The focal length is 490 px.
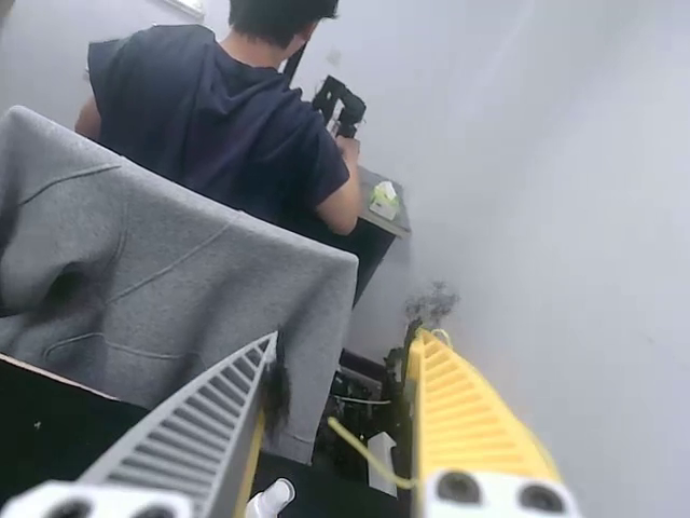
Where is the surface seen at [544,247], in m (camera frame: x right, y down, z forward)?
(0.616, -0.017, 1.421)

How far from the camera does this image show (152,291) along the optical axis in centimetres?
70.1

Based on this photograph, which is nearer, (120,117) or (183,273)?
(183,273)

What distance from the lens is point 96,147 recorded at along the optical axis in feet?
2.133

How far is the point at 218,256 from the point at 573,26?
177.6 centimetres

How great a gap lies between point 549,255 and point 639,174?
31.2cm

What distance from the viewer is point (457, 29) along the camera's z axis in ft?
7.073

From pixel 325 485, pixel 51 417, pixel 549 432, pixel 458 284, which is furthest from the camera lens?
pixel 458 284

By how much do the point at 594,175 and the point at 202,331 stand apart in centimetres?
115.6

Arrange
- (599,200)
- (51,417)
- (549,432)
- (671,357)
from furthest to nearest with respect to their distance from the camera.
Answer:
(599,200), (549,432), (671,357), (51,417)

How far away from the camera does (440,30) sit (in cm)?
216.6

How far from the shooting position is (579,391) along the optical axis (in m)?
1.063

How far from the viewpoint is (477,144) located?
2259 millimetres

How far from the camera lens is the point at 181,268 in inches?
27.09

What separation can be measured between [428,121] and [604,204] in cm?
124.6

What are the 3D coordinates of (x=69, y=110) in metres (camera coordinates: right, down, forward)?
(-1.291, -0.701, 2.402)

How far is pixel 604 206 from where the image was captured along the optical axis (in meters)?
1.253

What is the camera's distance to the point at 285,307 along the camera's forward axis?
70.6 centimetres

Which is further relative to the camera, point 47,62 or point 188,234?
point 47,62

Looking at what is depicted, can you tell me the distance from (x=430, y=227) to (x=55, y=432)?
1984 millimetres

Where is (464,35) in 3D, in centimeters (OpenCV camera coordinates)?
(58.0, -96.4, 216.4)

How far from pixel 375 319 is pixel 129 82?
1.709m

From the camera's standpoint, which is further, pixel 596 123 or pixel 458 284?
pixel 458 284
